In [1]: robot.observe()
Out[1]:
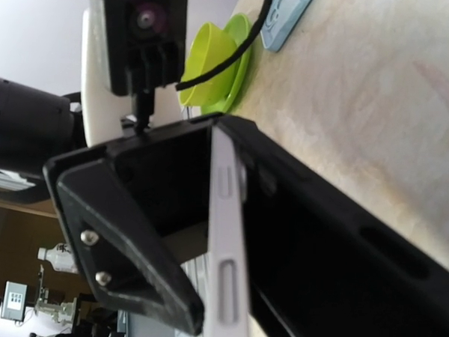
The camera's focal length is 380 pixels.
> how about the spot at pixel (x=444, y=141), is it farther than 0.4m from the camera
no
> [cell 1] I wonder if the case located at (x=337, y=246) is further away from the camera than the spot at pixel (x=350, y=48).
no
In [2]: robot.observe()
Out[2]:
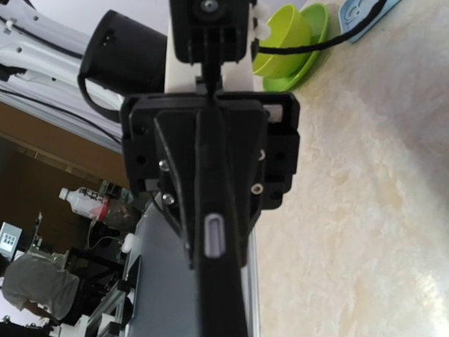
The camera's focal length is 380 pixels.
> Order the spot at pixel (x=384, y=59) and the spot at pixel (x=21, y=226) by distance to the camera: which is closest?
the spot at pixel (x=384, y=59)
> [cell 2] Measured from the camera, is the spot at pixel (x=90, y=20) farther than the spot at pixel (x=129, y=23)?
yes
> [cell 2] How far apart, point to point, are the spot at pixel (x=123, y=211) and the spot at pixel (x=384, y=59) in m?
0.848m
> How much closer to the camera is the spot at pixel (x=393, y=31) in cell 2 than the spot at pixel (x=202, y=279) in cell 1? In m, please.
0.075m
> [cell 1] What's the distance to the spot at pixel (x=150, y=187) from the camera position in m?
0.170m
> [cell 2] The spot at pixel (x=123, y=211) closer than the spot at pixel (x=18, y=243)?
yes
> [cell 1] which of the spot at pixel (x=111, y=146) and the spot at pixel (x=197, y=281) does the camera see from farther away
the spot at pixel (x=197, y=281)
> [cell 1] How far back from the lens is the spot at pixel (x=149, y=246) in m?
0.120m
